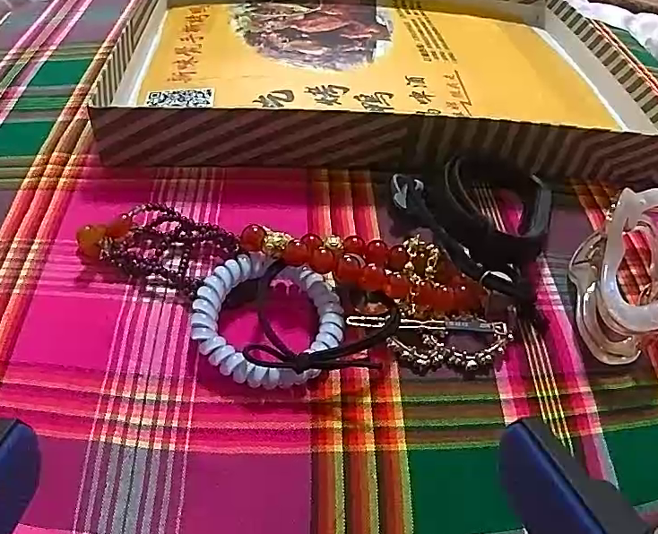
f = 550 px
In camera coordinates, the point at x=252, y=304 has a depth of 0.205 meters.
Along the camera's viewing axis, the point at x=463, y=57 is 0.354 meters out.
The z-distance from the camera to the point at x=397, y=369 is 0.192 meters.
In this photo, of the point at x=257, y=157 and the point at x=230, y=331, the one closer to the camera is the point at x=230, y=331.
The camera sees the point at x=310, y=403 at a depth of 0.179 meters.
